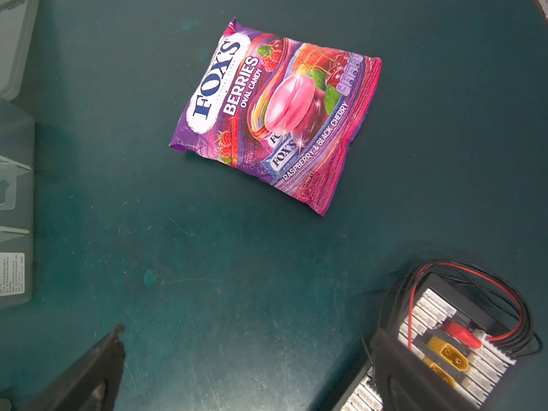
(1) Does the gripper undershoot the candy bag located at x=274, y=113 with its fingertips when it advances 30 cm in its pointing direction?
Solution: no
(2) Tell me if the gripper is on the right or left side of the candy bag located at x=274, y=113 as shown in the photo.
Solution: left
